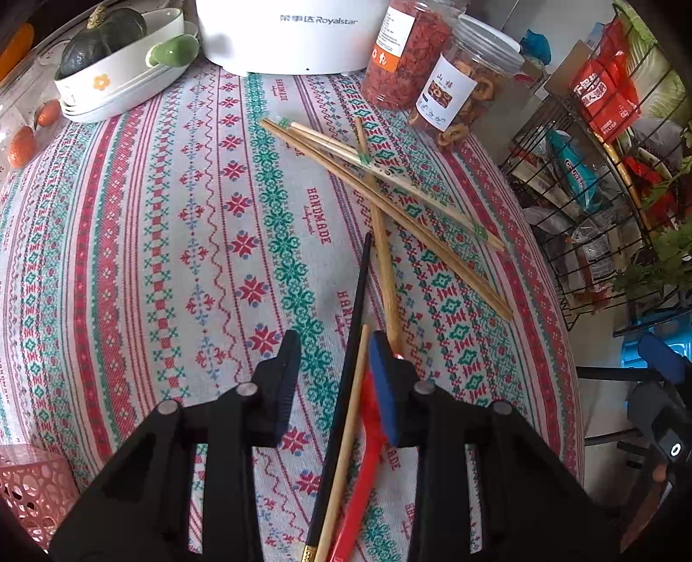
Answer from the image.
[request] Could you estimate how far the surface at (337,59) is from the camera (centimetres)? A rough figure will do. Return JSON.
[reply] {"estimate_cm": 19}
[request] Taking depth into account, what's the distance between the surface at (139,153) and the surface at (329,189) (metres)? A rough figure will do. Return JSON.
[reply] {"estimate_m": 0.16}
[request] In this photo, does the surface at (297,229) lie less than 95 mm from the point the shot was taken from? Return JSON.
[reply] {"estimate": false}
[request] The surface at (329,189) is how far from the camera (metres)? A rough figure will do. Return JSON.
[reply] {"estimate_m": 0.17}
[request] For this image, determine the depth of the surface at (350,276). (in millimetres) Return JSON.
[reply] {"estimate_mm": 156}
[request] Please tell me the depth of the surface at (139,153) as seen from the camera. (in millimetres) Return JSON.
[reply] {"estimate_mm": 156}
